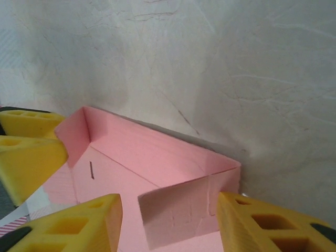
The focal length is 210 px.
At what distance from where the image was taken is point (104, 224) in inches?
2.80

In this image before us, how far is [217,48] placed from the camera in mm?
89

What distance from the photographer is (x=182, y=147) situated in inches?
4.50

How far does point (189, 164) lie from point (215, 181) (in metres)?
0.03

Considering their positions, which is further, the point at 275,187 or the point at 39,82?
the point at 39,82

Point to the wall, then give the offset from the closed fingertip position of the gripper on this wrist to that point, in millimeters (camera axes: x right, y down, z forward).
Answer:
[142,153], offset (-18, -17, 49)

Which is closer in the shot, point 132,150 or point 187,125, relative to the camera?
point 187,125

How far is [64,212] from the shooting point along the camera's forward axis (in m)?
0.07

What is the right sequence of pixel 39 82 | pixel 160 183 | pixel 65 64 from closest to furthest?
pixel 160 183
pixel 65 64
pixel 39 82

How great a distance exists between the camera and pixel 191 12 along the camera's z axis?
0.09 m

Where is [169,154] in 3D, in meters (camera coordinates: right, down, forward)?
(0.003, 0.017, 0.123)

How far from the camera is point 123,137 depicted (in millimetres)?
153

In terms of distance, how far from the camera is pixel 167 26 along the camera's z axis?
104 millimetres

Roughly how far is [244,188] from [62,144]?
0.374ft

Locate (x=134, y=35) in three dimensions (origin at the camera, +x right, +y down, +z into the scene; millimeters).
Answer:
(-18, -54, 121)

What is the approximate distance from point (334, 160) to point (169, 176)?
0.269 ft

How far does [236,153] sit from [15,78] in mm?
370

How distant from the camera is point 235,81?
0.09 meters
